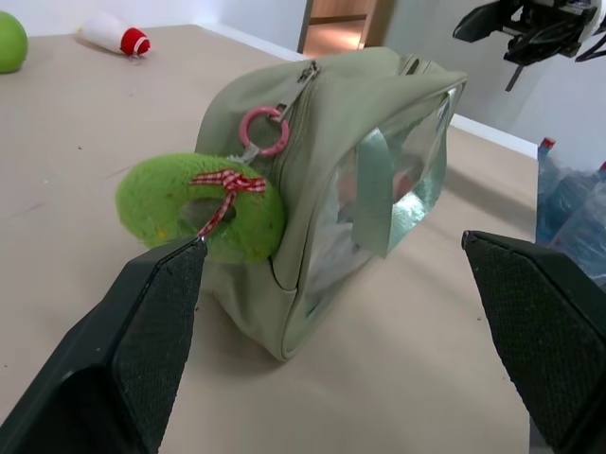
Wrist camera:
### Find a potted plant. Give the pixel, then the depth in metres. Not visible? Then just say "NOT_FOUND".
NOT_FOUND

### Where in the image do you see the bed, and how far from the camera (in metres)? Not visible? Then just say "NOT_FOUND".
NOT_FOUND

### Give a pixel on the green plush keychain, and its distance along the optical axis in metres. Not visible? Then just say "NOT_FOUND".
(201, 207), 0.17 m

